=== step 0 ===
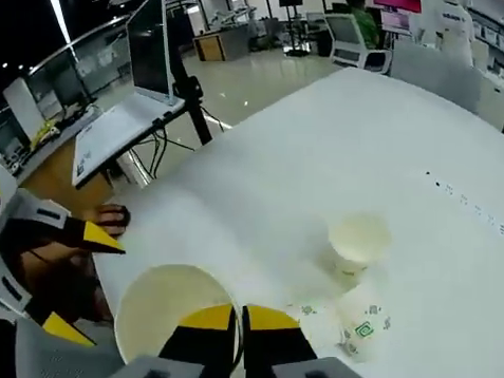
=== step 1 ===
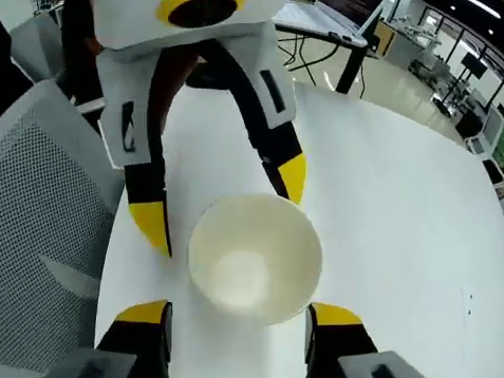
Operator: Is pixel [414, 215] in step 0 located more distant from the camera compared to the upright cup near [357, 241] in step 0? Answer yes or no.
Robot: Yes
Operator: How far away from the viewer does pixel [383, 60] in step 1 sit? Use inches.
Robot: 124.3
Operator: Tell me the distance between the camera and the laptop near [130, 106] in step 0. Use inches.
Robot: 19.2
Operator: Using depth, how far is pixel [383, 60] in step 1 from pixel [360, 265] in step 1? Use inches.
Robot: 178.2
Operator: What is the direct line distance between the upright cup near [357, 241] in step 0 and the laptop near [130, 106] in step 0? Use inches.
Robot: 22.6
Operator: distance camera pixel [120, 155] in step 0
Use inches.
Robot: 14.2
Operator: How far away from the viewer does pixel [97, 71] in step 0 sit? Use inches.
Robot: 159.5
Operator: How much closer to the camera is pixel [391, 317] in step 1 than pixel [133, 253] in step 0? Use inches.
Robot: 5.7
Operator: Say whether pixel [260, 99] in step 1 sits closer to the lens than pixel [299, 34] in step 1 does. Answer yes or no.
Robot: Yes
